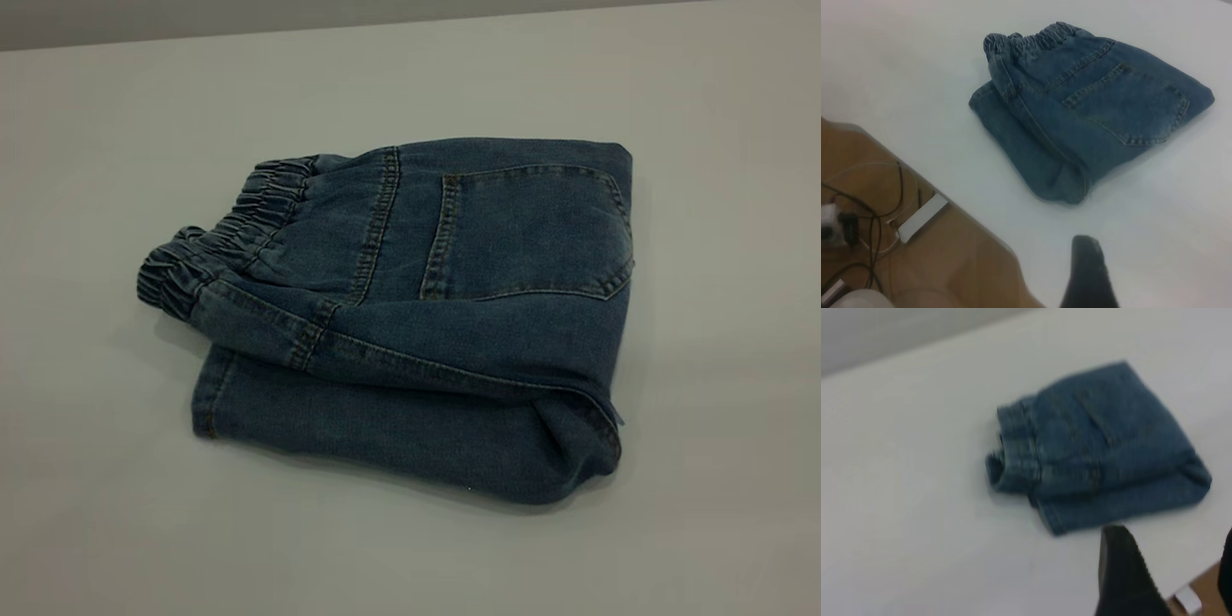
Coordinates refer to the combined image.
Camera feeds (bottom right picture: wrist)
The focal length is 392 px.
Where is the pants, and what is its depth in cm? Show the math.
Location: (1096, 442)
Opposite edges: (986, 471), (1181, 428)
Span in pixels = √((1181 - 986)² + (471 - 428)²) = 200 px
Real span ≈ 27.0 cm
Distance = focal length × real span / span in pixels = 392 × 27.0 / 200 = 52.9 cm
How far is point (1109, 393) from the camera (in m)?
0.582
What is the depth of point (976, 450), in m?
0.564
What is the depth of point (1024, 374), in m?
0.671
